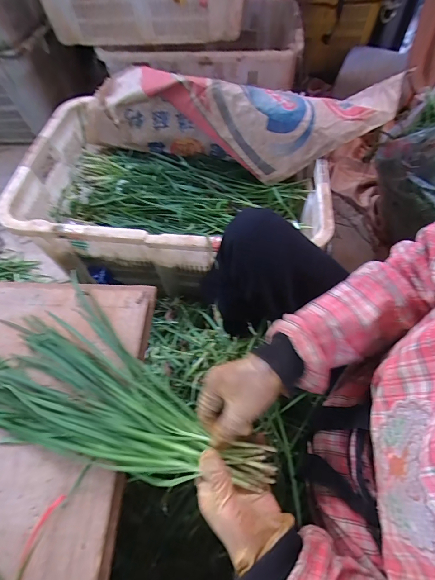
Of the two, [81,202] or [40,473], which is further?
[81,202]

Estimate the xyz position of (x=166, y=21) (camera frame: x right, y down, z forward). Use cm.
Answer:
(-14.9, -77.6, 91.2)

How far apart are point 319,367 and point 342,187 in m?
0.942

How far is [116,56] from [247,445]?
1.138 meters

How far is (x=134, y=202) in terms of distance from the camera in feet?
2.506

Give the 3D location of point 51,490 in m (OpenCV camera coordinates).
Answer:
(-0.194, 0.234, 0.367)

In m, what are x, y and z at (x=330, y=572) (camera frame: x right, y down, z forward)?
(0.099, 0.247, 0.276)

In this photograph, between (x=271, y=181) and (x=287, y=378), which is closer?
(x=287, y=378)

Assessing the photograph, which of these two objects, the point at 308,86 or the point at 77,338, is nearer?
the point at 77,338

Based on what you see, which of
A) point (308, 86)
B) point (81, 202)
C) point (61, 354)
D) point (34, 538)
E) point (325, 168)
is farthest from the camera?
point (308, 86)

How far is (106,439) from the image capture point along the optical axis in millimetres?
363

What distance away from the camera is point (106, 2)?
88.8 cm

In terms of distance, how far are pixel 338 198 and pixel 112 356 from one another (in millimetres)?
956

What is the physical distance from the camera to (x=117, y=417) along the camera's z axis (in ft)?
1.261

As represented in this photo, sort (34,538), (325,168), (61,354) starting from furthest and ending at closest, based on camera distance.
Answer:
(325,168) → (61,354) → (34,538)

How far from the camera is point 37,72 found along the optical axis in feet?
3.584

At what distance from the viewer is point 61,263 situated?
752mm

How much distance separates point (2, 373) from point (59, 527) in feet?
0.690

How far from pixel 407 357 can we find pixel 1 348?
1.684 feet

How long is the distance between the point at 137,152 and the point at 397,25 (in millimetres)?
1155

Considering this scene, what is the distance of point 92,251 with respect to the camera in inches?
27.05

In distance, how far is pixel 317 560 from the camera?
28.0 cm

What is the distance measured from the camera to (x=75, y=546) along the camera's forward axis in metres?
0.340
